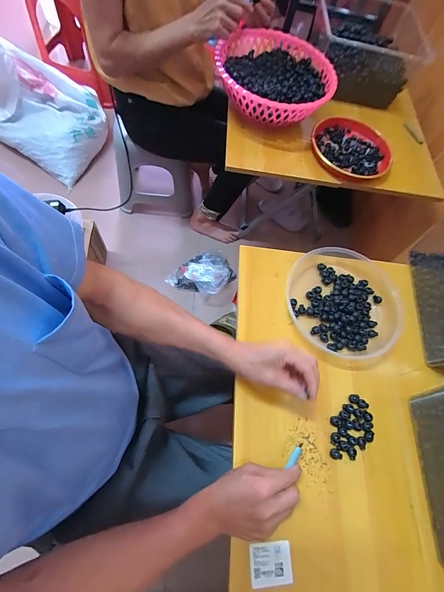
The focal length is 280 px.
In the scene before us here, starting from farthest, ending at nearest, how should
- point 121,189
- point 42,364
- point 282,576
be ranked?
point 121,189 > point 282,576 > point 42,364

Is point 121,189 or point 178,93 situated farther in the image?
point 121,189

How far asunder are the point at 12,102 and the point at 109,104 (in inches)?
17.02

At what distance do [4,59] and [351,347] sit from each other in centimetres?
150.8

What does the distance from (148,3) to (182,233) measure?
2.557ft

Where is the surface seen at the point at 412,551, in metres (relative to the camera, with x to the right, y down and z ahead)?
(0.279, 0.375, 0.393)

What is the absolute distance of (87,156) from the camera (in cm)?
122.4

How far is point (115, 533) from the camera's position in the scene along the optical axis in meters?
0.35

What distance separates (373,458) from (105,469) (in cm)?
42.0

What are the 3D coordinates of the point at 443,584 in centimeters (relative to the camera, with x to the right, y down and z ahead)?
(32.0, 41.8, 38.5)

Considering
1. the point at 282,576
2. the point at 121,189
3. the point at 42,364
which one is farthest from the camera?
the point at 121,189

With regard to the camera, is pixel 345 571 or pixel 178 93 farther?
pixel 178 93

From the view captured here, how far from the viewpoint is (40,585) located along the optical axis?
284 mm

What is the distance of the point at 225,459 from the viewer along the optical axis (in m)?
0.54

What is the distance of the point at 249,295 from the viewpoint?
23.36 inches

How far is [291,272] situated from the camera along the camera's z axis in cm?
57.2

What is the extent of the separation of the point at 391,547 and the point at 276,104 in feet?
2.79

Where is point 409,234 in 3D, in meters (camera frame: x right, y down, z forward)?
(0.777, -0.253, 1.160)

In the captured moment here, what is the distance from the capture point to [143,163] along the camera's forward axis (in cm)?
101.4

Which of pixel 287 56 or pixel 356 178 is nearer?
pixel 356 178

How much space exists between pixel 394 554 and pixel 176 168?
1099 millimetres

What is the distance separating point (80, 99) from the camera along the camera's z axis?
1247 millimetres

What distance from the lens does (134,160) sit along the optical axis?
102.2cm
